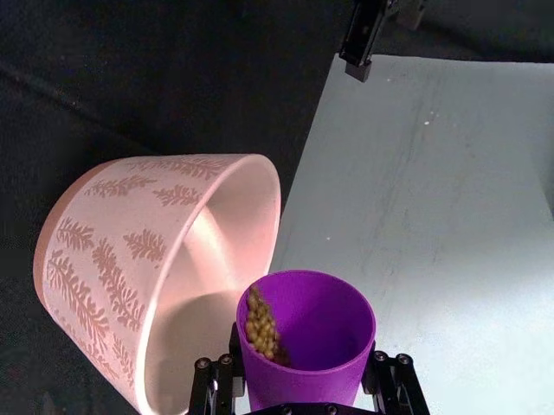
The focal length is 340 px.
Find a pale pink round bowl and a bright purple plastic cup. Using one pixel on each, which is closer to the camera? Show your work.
Pale pink round bowl: pixel (152, 245), depth ~ 11.9 cm
Bright purple plastic cup: pixel (324, 319), depth ~ 16.0 cm
Compare the depths: 11.9 < 16.0
Closer to the camera: pale pink round bowl
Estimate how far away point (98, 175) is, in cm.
15.8
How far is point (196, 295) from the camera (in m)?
0.228
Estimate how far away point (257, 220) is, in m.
0.226
